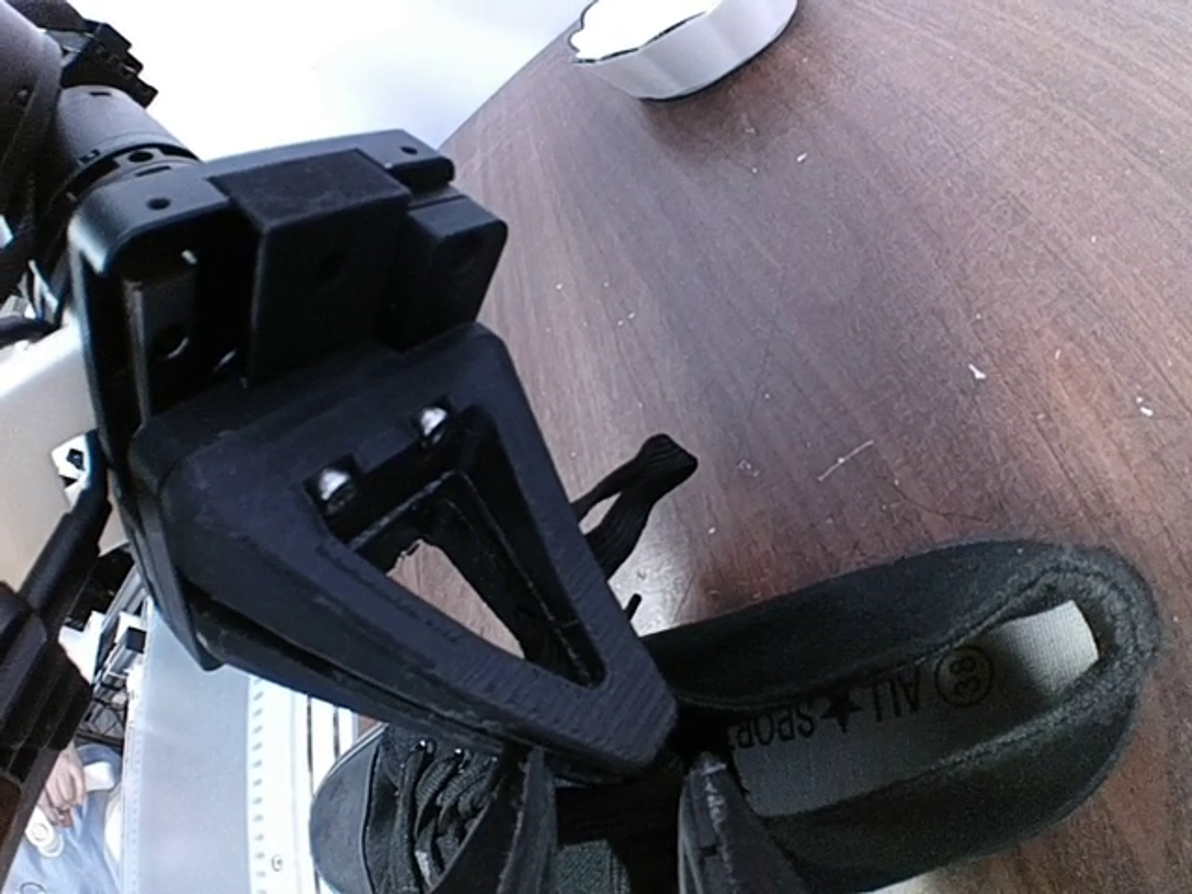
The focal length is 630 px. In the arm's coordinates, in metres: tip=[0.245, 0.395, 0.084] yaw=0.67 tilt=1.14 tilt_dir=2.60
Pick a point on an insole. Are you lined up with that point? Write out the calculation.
Insole: pixel (816, 753)
Spot straight below the gripper: (615, 781)
Gap right in the picture ~ 0.015 m
Gap up in the picture ~ 0.005 m
Picture right, in the arm's axes = (cos(yaw), sin(yaw)) = (cos(0.67), sin(0.67)) = (0.784, 0.621)
Picture up, in the arm's axes = (-sin(yaw), cos(yaw)) = (-0.621, 0.784)
Move = gap right * picture right + gap up * picture up = 0.015 * (0.784, 0.621) + 0.005 * (-0.621, 0.784) = (0.009, 0.013) m
New position = tip + move = (0.245, 0.395) + (0.009, 0.013) = (0.254, 0.408) m
Length of the move = sqrt(0.009**2 + 0.013**2) = 0.016 m
Lined up (within 0.02 m)? 0.016 < 0.02, so yes
